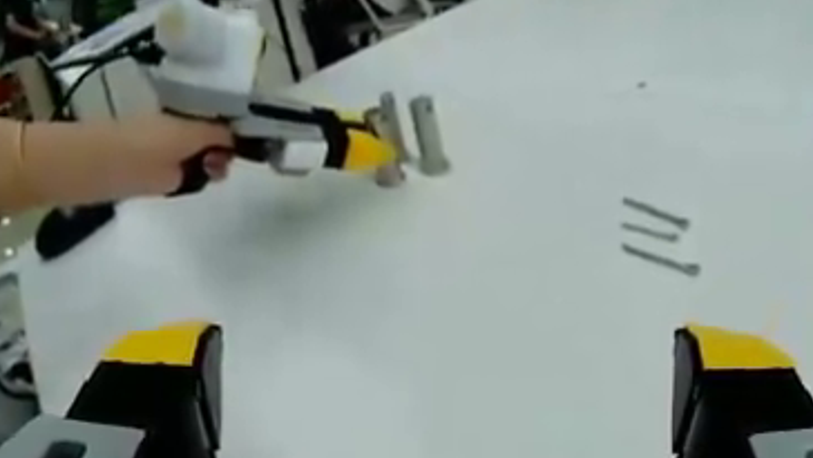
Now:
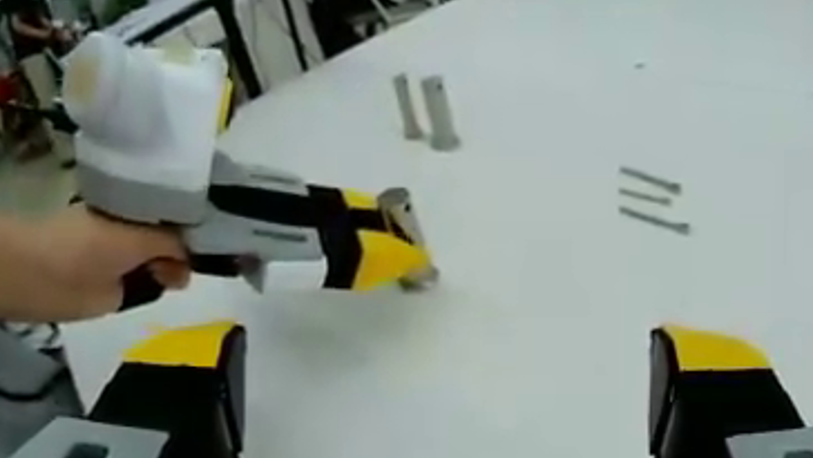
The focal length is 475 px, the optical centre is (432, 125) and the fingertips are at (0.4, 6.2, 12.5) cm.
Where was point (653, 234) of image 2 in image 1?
[659, 274]
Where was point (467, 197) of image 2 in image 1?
[461, 223]
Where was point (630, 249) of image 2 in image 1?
[634, 288]
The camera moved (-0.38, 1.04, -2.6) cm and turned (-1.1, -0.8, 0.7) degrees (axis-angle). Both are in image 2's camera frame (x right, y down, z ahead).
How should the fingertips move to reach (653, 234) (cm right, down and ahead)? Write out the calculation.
In image 1: (659, 274)
Lens distortion: too large to triangulate
Depth ~ 26.9 cm
Right of the camera ~ 13.8 cm
Down from the camera ~ 6.8 cm
From the fingertips = (right, down, depth) - fingertips = (13.8, 6.8, 26.9) - (0.4, 6.2, 12.5) = (13.4, 0.6, 14.4) cm
Would closing now pinch that exact spot? no
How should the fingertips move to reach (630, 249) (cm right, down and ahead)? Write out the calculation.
In image 1: (634, 288)
Lens distortion: too large to triangulate
Depth ~ 26.4 cm
Right of the camera ~ 12.0 cm
Down from the camera ~ 7.5 cm
From the fingertips = (right, down, depth) - fingertips = (12.0, 7.5, 26.4) - (0.4, 6.2, 12.5) = (11.6, 1.3, 13.9) cm
Would closing now pinch that exact spot? no
